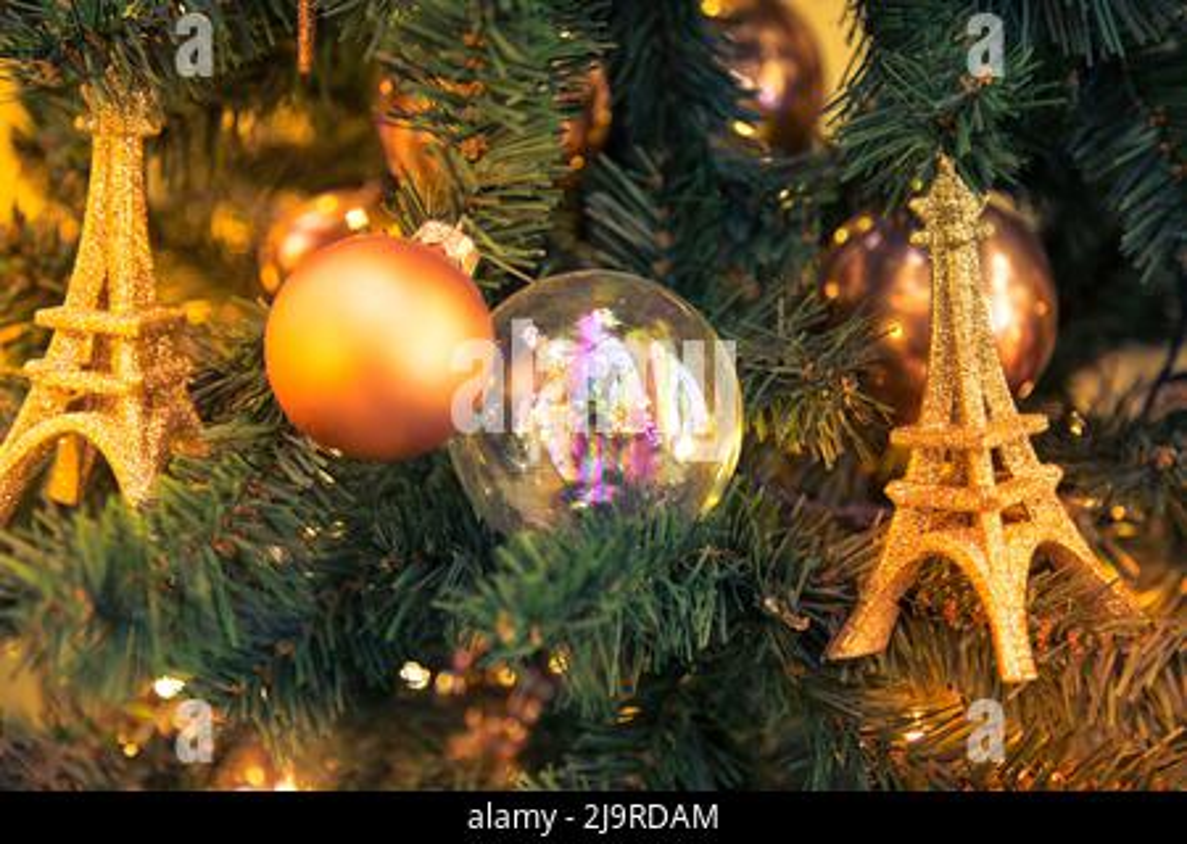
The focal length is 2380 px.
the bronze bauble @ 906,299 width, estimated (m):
0.070
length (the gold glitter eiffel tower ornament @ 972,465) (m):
0.140
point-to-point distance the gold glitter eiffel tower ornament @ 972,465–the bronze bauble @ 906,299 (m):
0.094
